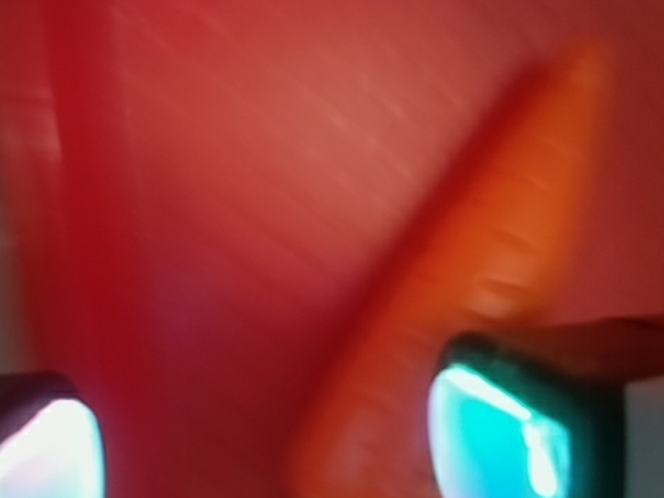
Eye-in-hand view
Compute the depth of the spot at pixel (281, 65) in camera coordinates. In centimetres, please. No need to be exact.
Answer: roughly 9 centimetres
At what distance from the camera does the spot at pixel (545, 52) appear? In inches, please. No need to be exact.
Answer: roughly 4 inches
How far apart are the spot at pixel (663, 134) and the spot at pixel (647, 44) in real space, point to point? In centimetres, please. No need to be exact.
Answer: roughly 2 centimetres
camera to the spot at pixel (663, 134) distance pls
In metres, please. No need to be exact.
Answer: roughly 0.11 metres
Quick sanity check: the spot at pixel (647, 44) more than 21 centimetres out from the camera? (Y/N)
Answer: N
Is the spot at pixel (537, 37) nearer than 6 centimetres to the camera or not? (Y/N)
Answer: N
